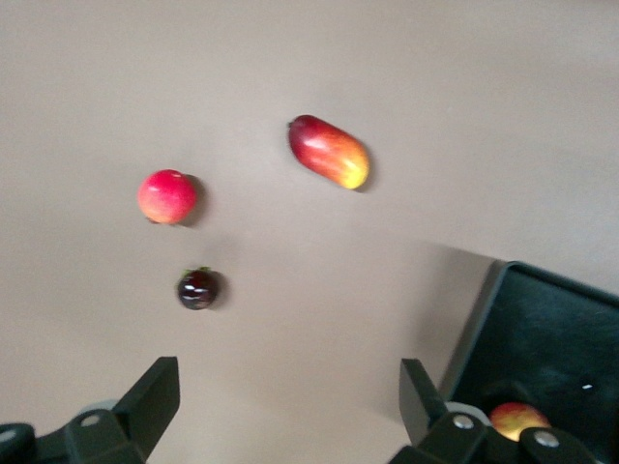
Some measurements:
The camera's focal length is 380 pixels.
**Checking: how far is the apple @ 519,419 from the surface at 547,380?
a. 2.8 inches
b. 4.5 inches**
a

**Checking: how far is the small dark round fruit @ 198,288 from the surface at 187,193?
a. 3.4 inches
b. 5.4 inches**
b

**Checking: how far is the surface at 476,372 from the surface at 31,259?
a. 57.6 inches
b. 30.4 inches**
b

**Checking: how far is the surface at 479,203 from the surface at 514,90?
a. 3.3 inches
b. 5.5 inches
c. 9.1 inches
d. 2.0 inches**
b

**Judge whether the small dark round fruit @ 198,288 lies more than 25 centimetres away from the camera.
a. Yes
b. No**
a

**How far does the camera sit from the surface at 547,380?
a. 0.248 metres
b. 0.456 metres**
b

